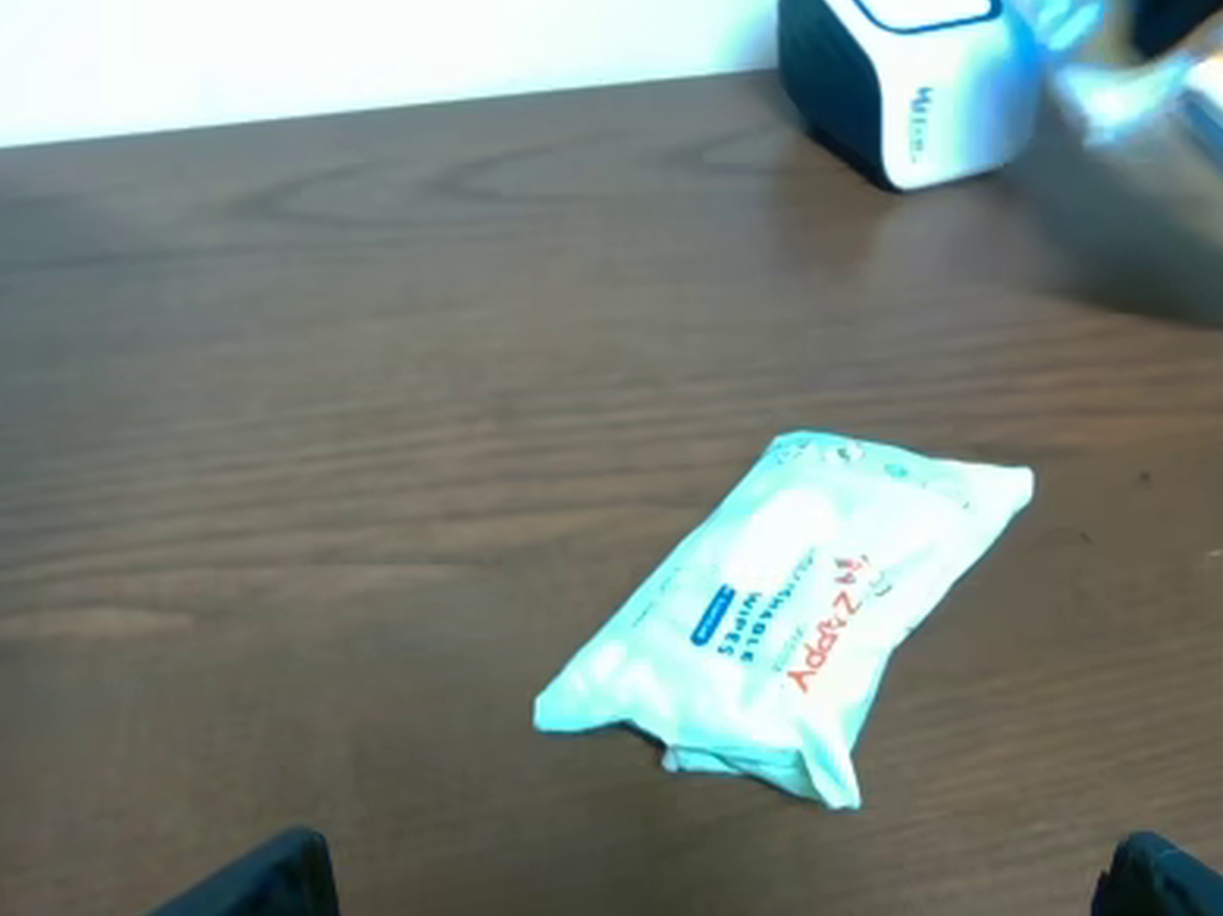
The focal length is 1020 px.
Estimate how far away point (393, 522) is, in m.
0.312
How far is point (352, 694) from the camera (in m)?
0.265
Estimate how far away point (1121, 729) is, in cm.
25.9
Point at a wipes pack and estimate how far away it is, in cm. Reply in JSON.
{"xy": [735, 663], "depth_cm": 24.4}
